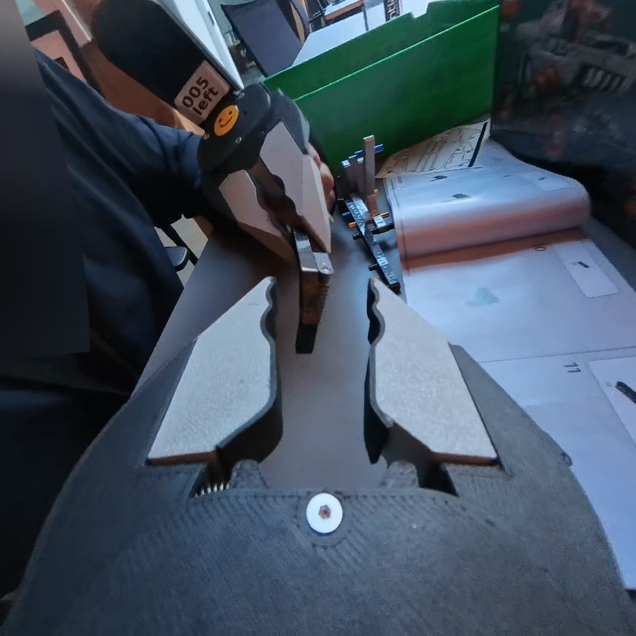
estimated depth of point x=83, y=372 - 298 mm
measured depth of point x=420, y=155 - 355 mm
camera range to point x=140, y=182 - 377 mm
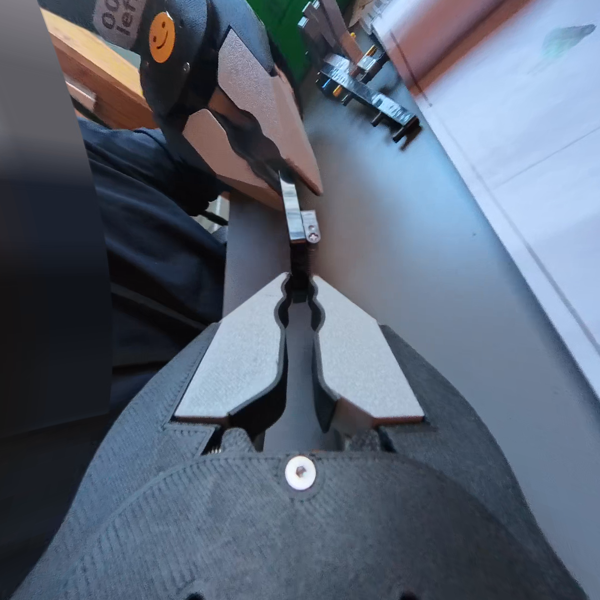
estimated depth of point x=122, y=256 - 273 mm
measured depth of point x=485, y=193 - 114 mm
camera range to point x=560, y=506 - 75 mm
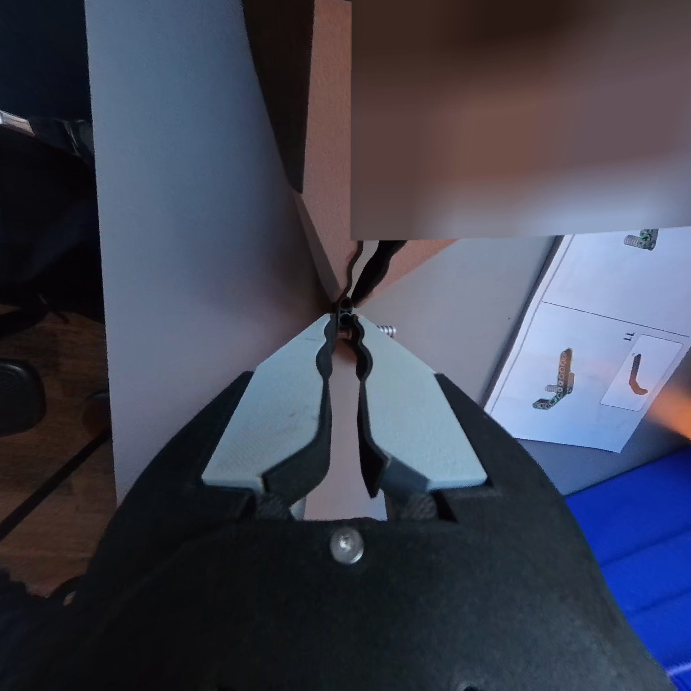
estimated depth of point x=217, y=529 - 55 mm
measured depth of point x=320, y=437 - 74 mm
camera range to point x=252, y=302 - 163 mm
